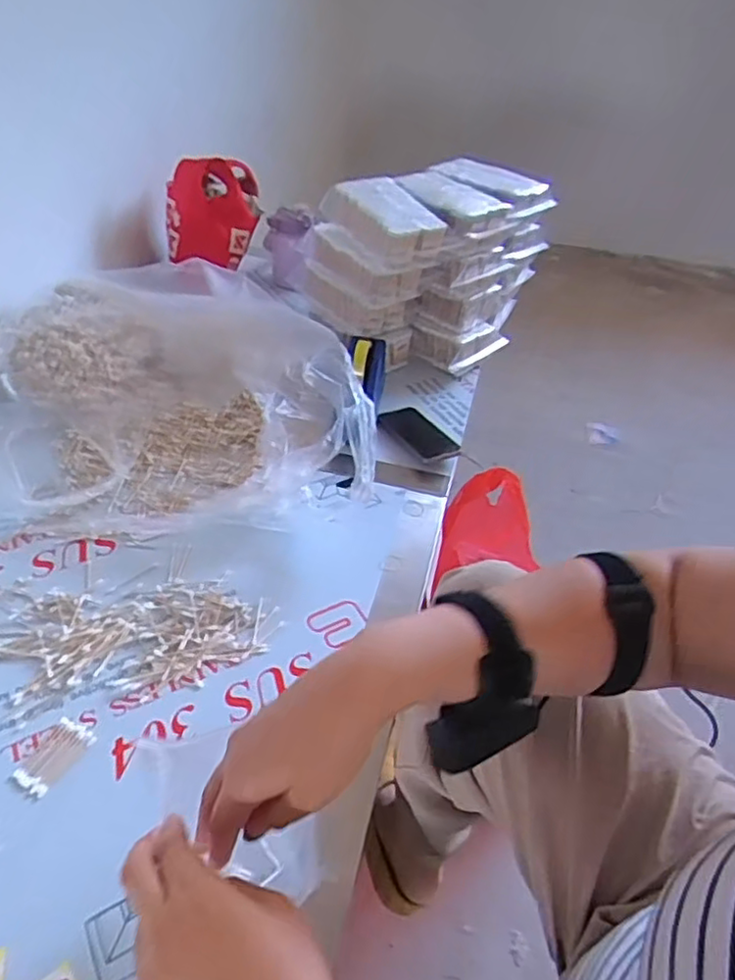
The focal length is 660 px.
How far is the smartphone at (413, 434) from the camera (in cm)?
112.4
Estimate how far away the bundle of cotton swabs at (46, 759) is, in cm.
68.1
